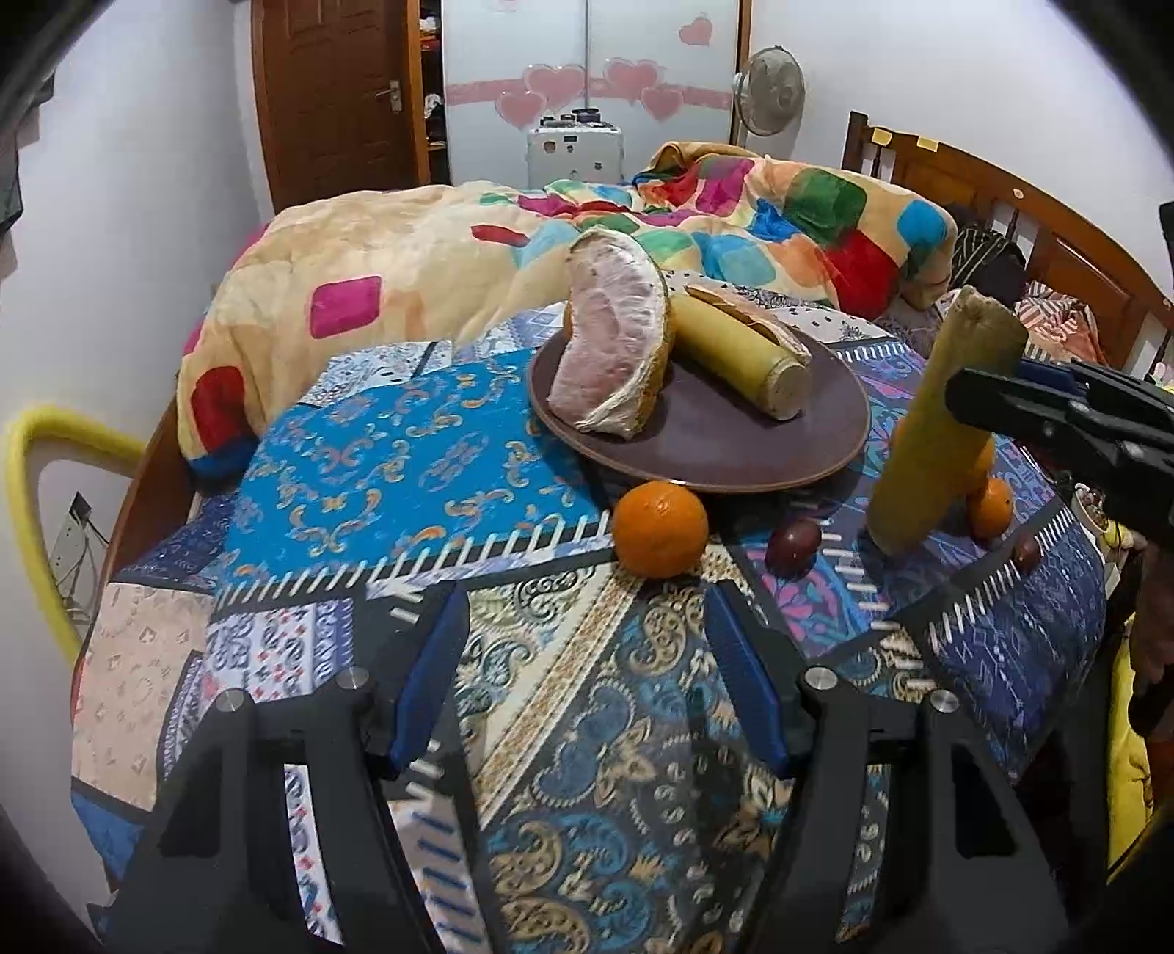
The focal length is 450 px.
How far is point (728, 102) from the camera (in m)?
1.553
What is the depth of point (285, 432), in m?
0.248
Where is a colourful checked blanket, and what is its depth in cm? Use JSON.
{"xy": [434, 263], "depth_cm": 46.8}
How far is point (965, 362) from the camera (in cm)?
10.2
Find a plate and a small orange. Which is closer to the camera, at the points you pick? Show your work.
Plate: pixel (703, 439), depth ~ 22.4 cm
Small orange: pixel (658, 521), depth ~ 15.7 cm
Comparison: 15.7 < 22.4
Closer: small orange
